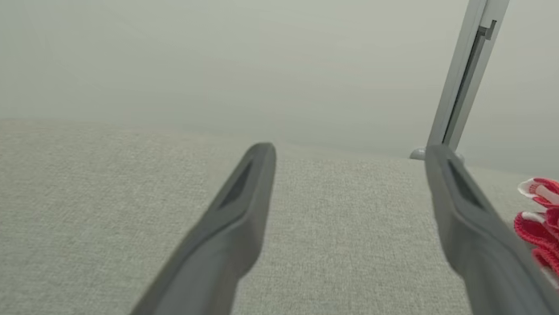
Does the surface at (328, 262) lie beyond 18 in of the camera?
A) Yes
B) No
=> B
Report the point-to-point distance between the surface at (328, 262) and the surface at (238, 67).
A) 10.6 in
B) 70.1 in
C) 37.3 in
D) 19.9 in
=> D
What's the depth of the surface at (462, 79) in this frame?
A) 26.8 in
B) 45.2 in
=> A
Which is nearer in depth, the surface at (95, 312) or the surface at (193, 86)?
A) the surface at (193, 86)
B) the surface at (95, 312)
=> B
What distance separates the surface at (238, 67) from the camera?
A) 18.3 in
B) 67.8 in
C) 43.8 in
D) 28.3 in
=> D
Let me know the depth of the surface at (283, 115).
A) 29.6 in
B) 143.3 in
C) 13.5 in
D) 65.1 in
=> A
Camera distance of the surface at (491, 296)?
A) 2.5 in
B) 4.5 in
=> A
